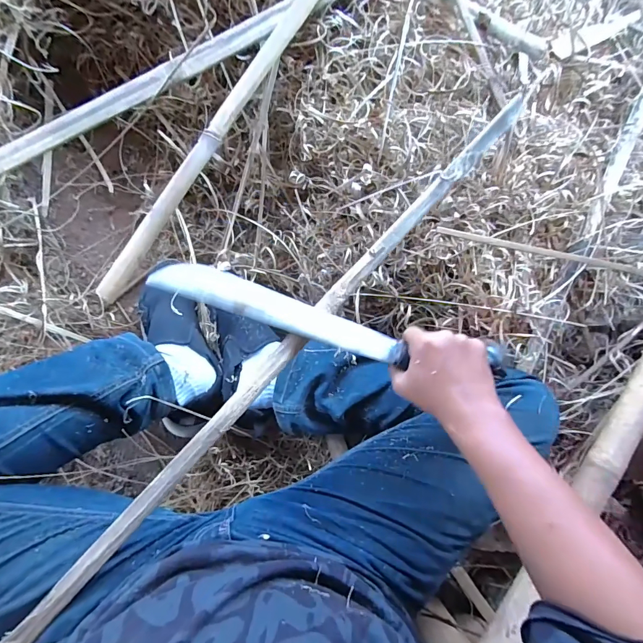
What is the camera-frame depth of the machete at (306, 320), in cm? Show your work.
Edges: (150, 276), (504, 370)
Physical size across the line of sight ≈ 39.4 cm
Size in pixels = √((504 - 150)² + (370 - 276)²) = 366 px
Focal length ≈ 380 px
Distance = focal length · physical size / size in pixels = 380 · 39.4 / 366 = 40.9 cm
